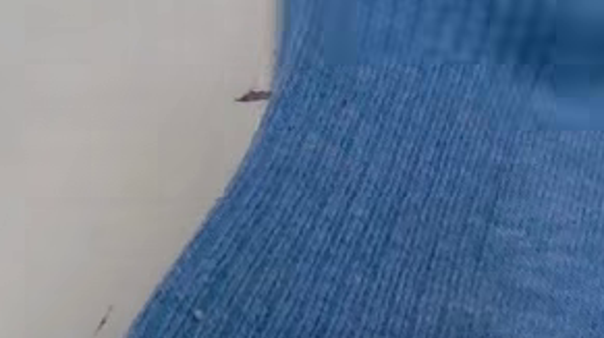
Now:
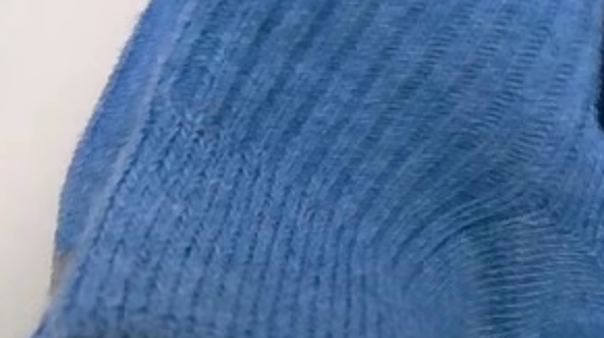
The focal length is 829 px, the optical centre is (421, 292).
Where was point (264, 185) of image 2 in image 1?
moved
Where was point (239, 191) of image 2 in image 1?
moved
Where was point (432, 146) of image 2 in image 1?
moved
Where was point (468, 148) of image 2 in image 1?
moved
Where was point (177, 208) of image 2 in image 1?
moved
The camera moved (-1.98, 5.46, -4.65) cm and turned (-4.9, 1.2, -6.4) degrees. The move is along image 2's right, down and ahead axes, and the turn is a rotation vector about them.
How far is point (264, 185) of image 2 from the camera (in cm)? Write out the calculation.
Match in image 1: it moved, so can't triangulate
Estimated depth ≈ 7.2 cm
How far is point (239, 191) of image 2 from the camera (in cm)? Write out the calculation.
Match in image 1: it moved, so can't triangulate
Estimated depth ≈ 7.0 cm
